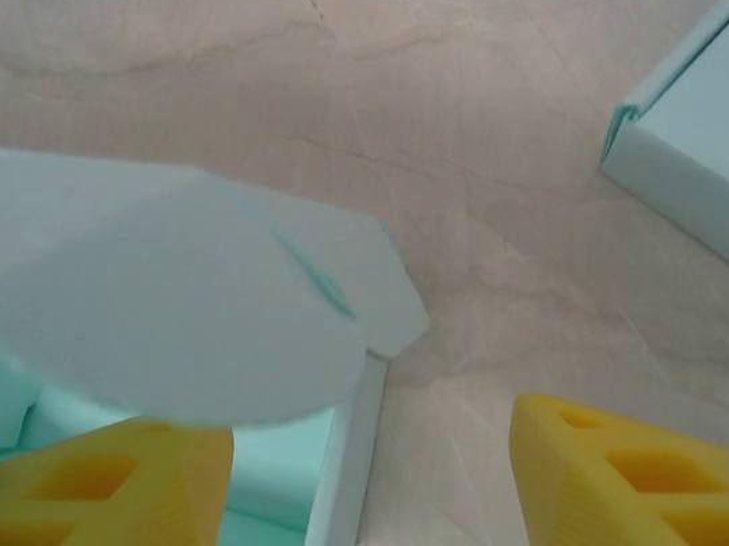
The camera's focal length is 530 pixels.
How far are the fingers' ends from the paper box at pixel column 702, row 142 in cm?
13.0 cm
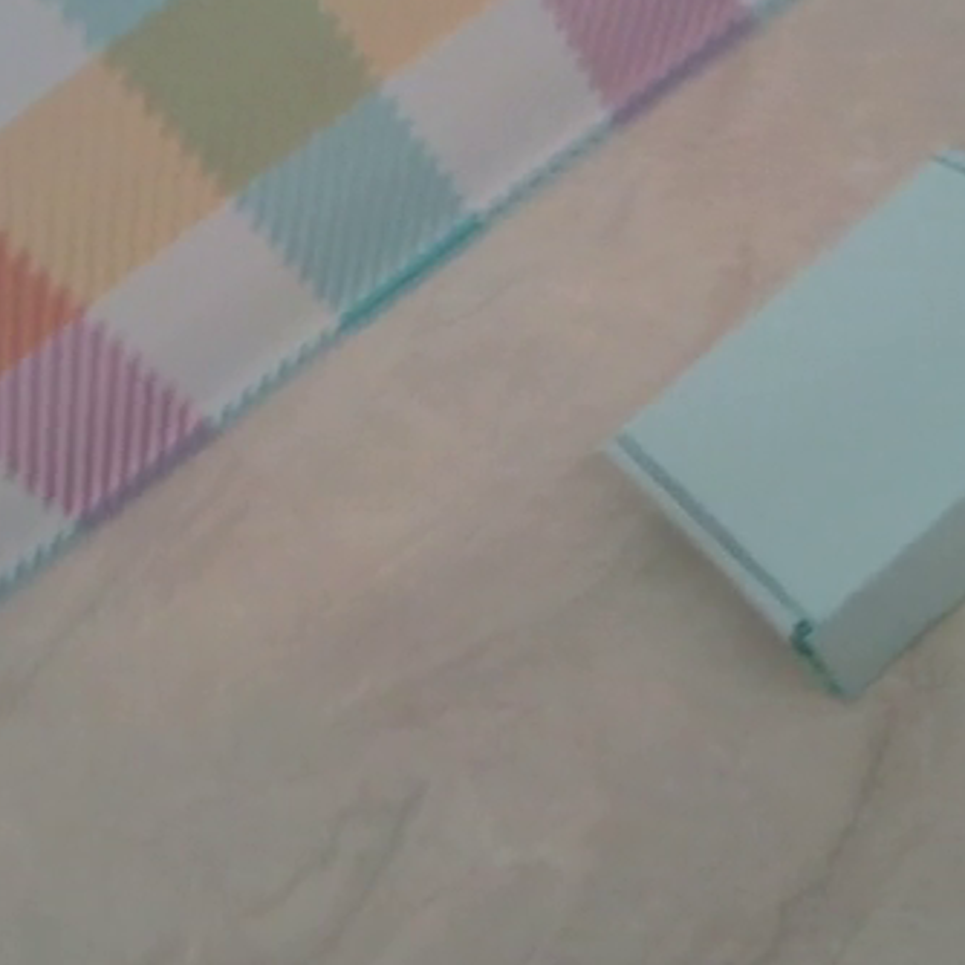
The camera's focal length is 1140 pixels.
How far are the fingers' ends from the teal box at pixel column 905, row 417 in cm?
25.2 cm
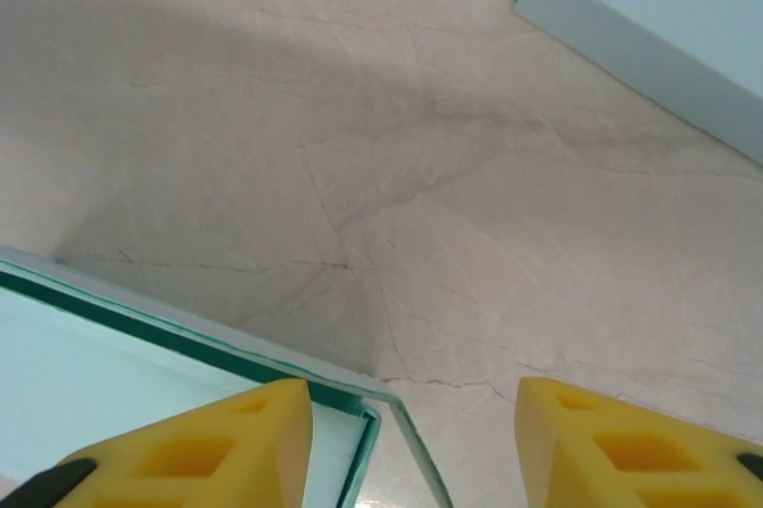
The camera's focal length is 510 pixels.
How far are the fingers' ends from the teal box at pixel column 694, row 1 in cm?
19.7 cm
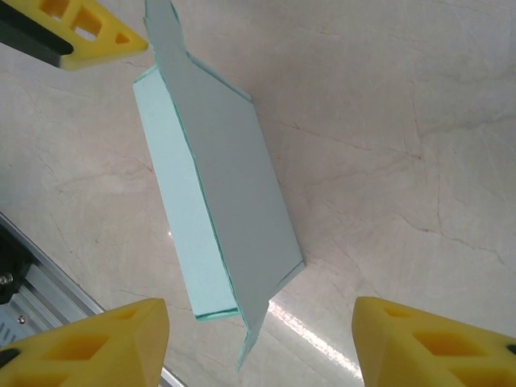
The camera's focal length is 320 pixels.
How far are the fingers' ends from the teal box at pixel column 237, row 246 in cm?
7.0 cm
